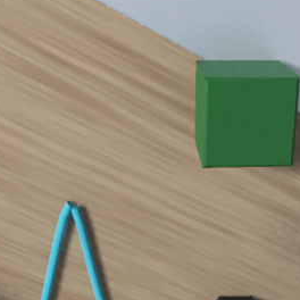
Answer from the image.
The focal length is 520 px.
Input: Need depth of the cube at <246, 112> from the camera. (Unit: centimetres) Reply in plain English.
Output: The depth is 17.0 centimetres.
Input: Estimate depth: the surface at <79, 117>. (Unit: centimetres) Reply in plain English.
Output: 20.3 centimetres.
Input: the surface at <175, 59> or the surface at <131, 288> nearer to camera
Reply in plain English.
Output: the surface at <175, 59>
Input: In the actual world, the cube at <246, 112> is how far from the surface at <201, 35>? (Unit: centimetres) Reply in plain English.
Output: The distance is about 4.1 centimetres.
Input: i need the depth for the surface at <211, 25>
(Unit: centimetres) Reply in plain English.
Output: 19.2 centimetres from the camera.
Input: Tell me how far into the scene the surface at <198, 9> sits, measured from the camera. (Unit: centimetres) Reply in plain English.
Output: Its depth is about 19.0 centimetres.
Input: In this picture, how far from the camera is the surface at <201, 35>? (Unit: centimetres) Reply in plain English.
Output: About 19.3 centimetres from the camera.
